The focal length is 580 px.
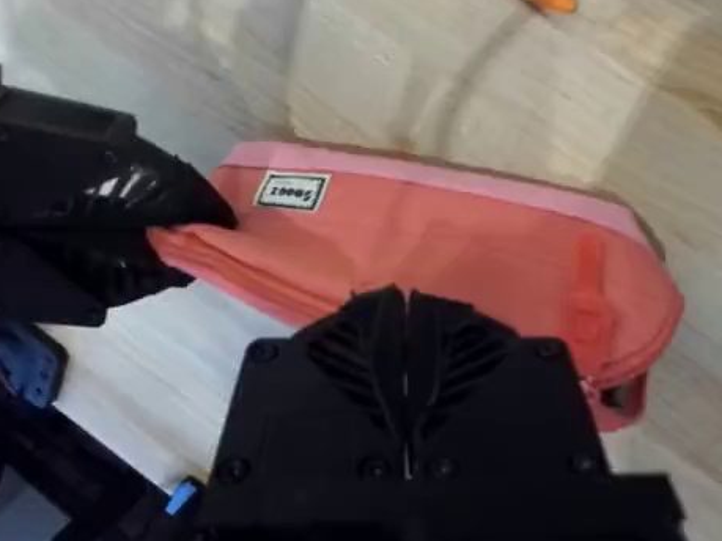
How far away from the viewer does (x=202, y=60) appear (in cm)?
31.5

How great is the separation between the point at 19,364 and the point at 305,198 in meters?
0.342

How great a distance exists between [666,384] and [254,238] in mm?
211

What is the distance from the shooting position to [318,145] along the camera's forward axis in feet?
1.000

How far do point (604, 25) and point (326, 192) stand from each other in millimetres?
137

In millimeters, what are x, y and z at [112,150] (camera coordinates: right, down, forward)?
(-92, -45, 220)

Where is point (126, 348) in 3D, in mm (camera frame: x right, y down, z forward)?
(-171, 57, 435)

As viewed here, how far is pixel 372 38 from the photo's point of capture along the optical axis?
0.891 feet

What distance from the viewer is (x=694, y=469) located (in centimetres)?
28.8

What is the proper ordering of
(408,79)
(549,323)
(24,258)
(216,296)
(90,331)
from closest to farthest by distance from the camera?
1. (549,323)
2. (24,258)
3. (408,79)
4. (216,296)
5. (90,331)

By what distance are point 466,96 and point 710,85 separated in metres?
0.101

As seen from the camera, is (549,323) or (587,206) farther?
(587,206)

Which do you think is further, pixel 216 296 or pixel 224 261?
pixel 216 296

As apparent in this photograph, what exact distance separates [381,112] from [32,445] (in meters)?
2.416

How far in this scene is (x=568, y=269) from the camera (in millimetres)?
220

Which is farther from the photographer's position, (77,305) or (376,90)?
(376,90)

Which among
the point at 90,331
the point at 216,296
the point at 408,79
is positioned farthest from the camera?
the point at 90,331

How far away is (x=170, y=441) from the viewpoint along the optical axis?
0.457 metres

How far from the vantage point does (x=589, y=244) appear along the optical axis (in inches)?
8.90

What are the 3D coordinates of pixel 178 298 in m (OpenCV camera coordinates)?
(-0.121, 0.018, 0.393)

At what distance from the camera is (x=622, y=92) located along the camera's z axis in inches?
9.28

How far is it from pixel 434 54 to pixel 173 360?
282 mm

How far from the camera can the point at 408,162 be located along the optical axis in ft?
0.893
